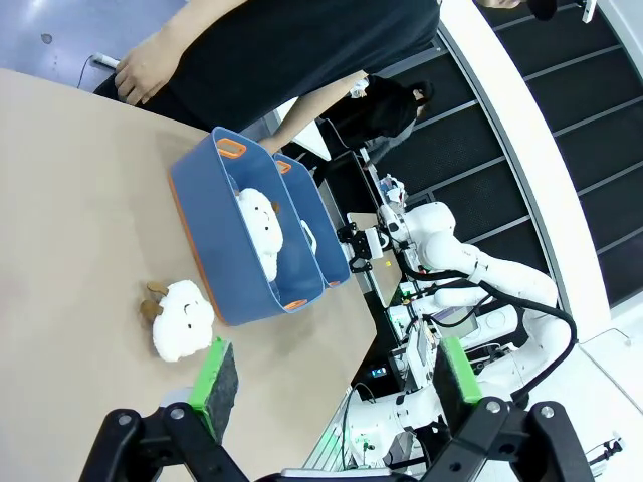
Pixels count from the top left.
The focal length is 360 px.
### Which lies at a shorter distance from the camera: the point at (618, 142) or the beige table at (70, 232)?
beige table at (70, 232)

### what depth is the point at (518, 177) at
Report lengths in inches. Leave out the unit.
153.1

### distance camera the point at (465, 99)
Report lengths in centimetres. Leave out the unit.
392.8

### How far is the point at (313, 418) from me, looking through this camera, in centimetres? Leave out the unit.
59.1

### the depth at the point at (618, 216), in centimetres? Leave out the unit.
352.9

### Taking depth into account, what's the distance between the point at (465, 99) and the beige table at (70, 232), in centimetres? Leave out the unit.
449.7

